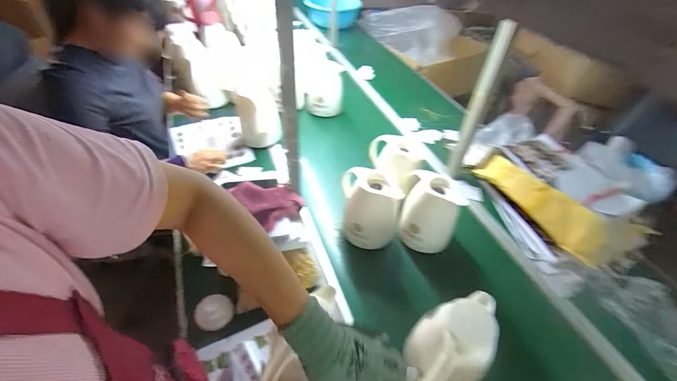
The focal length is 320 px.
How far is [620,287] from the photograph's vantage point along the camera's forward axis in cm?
84.5

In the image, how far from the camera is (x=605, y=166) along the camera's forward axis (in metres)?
1.503

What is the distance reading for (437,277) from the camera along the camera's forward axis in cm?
101.2

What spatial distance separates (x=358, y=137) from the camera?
1.344 meters

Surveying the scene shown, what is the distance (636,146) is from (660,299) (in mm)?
1224

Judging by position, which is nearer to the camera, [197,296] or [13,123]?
[13,123]

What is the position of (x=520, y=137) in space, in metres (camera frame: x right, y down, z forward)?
(0.639, -0.186, 1.124)

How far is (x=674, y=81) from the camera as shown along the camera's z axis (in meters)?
1.378

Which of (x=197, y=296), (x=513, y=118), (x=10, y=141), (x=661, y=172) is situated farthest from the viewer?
(x=661, y=172)

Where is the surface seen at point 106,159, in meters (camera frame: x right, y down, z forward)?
(-0.204, -0.028, 0.282)

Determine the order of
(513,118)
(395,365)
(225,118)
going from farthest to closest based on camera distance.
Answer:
(225,118) → (513,118) → (395,365)

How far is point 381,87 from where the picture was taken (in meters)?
1.683

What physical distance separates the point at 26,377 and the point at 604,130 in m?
2.308

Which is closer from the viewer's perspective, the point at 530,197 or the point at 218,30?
the point at 530,197

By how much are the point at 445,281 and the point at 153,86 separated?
1189 millimetres

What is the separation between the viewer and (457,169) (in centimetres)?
120.4

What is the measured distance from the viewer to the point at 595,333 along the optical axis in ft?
2.541

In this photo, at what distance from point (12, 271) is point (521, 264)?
1.036m

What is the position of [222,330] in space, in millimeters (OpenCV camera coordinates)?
(-265, 319, 733)

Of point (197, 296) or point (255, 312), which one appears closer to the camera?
point (255, 312)

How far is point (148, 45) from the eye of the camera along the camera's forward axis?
1.100m

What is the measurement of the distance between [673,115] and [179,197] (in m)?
2.071

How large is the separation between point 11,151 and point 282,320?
0.923ft
